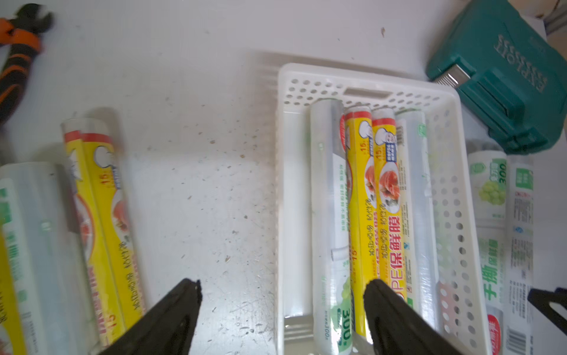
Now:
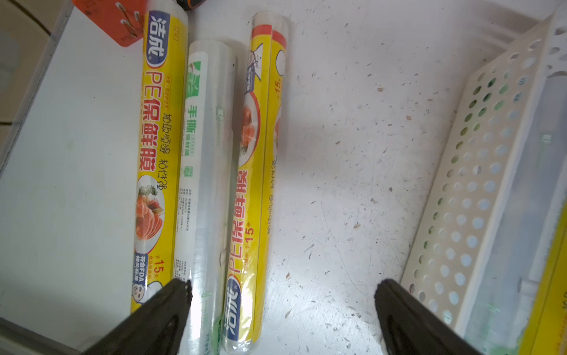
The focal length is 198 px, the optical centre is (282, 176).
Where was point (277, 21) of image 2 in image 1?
[84, 124]
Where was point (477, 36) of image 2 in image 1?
[274, 79]
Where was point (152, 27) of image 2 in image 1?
out of view
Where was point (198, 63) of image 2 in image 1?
[2, 190]
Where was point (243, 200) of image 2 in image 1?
[96, 293]
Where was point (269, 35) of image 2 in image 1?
[79, 139]
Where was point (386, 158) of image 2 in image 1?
[234, 193]
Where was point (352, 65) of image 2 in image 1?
[182, 129]
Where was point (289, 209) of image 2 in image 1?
[162, 272]
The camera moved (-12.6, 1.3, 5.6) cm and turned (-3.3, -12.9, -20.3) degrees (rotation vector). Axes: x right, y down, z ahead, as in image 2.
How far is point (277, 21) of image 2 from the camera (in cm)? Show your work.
Match in image 1: (84, 124)
Lens distortion: small, but non-square pixels can throw off triangulation
Depth by eye ≈ 19.5 cm
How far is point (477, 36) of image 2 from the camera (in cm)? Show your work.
Match in image 1: (274, 79)
Lens distortion: small, but non-square pixels can throw off triangulation
Depth by eye ≈ 23.5 cm
